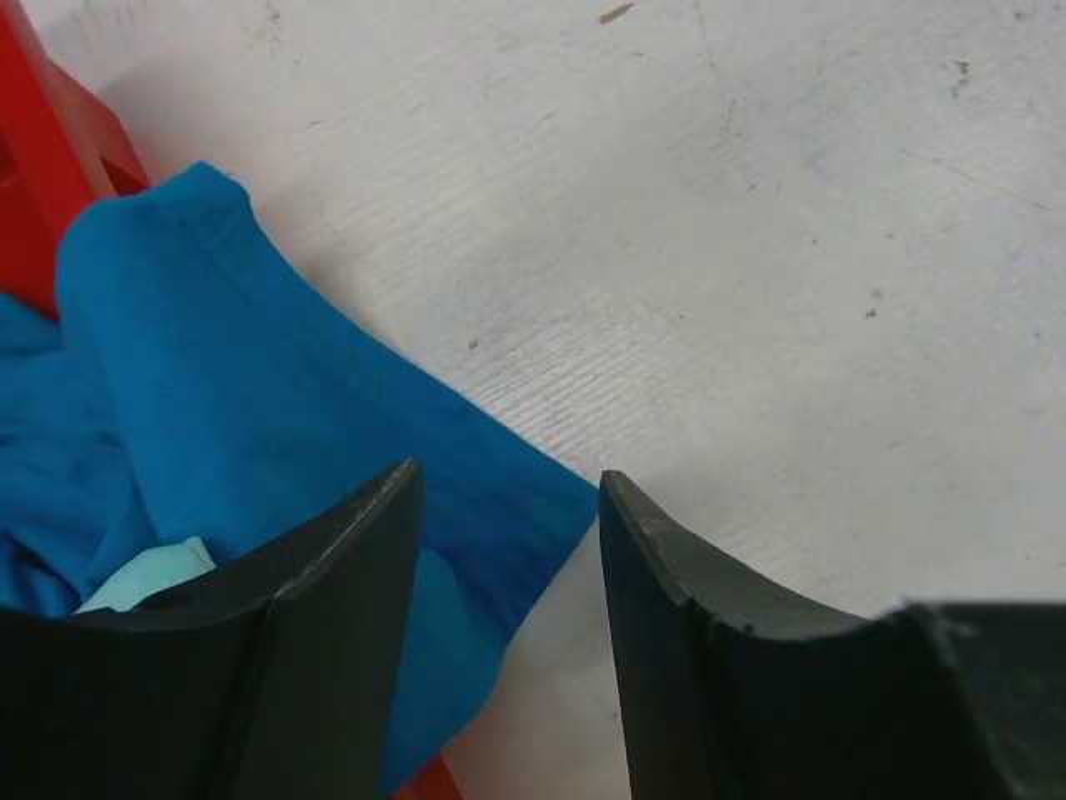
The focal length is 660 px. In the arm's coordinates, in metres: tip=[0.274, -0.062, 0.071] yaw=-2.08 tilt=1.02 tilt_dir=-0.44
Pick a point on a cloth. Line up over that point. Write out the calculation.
Cloth: at (205, 400)
Going straight down, the gripper lands at: (537, 486)
Error right in the picture ≈ -0.068 m
Error up in the picture ≈ 0.018 m
Picture right, in the arm's axes = (cos(yaw), sin(yaw)) = (cos(-2.08), sin(-2.08)) = (-0.487, -0.873)
Picture up, in the arm's axes = (-sin(yaw), cos(yaw)) = (0.873, -0.487)
Move = error right × picture right + error up × picture up = -0.068 × (-0.487, -0.873) + 0.018 × (0.873, -0.487) = (0.049, 0.051) m
New position = tip + move = (0.274, -0.062) + (0.049, 0.051) = (0.323, -0.011) m
Length of the move = √(0.049² + 0.051²) = 0.071 m
Lined up before moving (within 0.02 m)? 0.071 ≥ 0.02, so no
